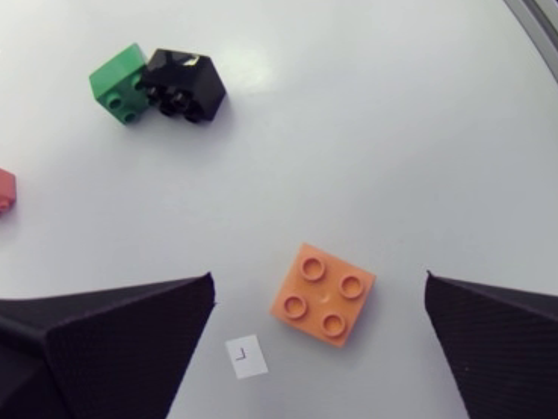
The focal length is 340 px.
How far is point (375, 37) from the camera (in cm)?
17.8
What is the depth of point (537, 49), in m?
0.177
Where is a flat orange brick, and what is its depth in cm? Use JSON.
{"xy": [324, 297], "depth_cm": 12.7}
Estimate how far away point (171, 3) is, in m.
0.190
